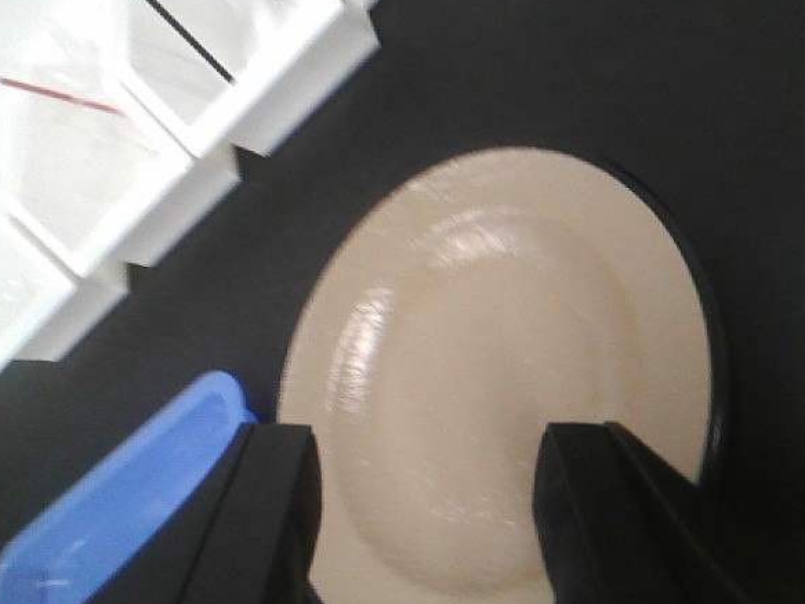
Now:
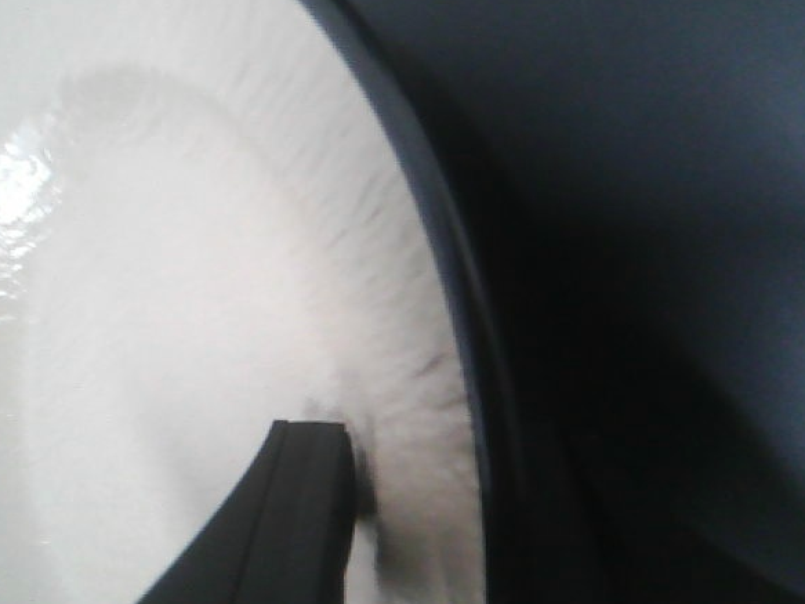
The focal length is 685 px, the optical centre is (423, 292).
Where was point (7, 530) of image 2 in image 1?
[339, 424]
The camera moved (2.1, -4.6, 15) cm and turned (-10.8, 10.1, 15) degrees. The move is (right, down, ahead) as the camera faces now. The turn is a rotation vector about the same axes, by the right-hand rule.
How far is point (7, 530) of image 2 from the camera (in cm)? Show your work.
In image 1: (339, 424)
Lens distortion: small
Corrected for the turn = (339, 424) rotated by (10.8, -10.1, -15) degrees = (238, 330)
Parallax in x = 238 - 7 = 231 px
Pixels from centre = 238 - 423 = -185 px
Depth = (focal length · move right - pixels from centre · move ahead) / parallax = (685 · 2.1 - (-185) · 15) / 231 = (1438.5 - (-2775)) / 231 = 4213.5 / 231 = 18.2 cm
